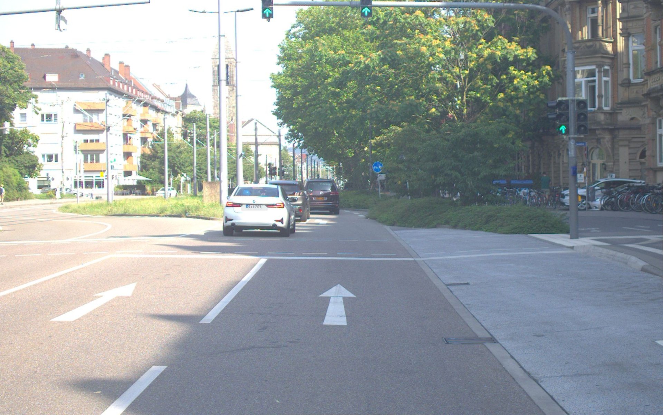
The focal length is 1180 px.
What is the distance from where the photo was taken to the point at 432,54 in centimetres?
6531

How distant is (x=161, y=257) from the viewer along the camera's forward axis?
22.2m

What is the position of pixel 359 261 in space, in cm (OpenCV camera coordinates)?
(56, 107, 2203)

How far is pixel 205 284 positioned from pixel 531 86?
51.3 metres

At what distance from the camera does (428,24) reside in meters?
71.5

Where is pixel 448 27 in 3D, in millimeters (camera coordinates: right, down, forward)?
(6785, -9928, 67434)

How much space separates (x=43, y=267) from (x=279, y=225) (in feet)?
38.0

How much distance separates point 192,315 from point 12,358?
3.38m

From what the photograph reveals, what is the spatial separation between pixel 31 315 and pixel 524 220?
65.3 feet

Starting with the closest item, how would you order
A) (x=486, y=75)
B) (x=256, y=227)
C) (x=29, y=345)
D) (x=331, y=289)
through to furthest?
1. (x=29, y=345)
2. (x=331, y=289)
3. (x=256, y=227)
4. (x=486, y=75)

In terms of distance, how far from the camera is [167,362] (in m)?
10.0

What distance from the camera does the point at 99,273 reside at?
1872 cm

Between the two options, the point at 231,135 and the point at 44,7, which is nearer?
the point at 44,7

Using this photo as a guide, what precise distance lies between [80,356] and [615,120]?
56.3 meters

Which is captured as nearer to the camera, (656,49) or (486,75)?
(656,49)

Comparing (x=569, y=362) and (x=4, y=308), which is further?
(x=4, y=308)

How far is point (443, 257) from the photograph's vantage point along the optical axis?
22.8m

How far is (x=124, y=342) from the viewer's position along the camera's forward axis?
1125cm

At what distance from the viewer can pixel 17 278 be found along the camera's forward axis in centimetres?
1810

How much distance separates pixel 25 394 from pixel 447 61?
58.1 m

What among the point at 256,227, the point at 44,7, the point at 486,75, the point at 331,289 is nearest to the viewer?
the point at 331,289

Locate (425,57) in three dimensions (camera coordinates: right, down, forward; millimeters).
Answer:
(5323, -8004, 65408)

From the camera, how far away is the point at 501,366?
10073 mm
